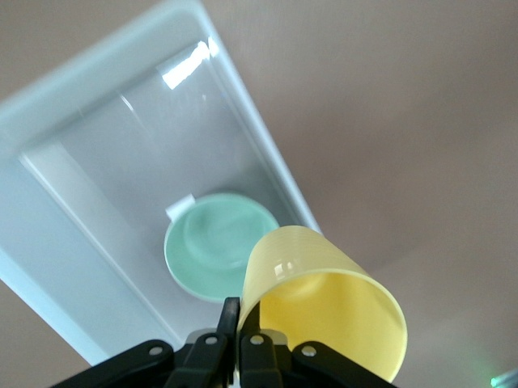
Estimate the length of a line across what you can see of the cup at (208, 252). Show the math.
Real span ~ 12.2 cm
Edges: (188, 291), (240, 196)
Span in pixels = sqrt((240 - 188)**2 + (291 - 196)**2) = 108 px
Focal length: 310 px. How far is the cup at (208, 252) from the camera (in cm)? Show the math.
Depth = focal length * real span / span in pixels = 310 * 12.2 / 108 = 35.0 cm
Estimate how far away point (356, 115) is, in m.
0.332
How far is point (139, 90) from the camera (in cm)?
30.4
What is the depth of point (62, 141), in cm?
31.4
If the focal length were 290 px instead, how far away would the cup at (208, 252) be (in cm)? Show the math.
Depth = focal length * real span / span in pixels = 290 * 12.2 / 108 = 32.8 cm
